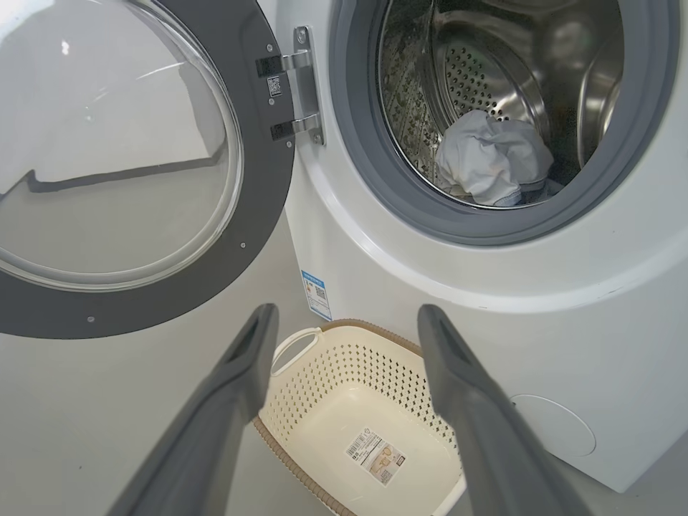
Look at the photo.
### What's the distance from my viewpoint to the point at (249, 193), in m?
~0.448 m

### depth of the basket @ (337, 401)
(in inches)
~22.6 in

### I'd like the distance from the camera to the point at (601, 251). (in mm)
~304 mm

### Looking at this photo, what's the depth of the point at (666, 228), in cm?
~26.2 cm

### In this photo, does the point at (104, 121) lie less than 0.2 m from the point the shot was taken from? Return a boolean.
false

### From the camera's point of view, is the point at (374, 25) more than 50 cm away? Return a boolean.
false

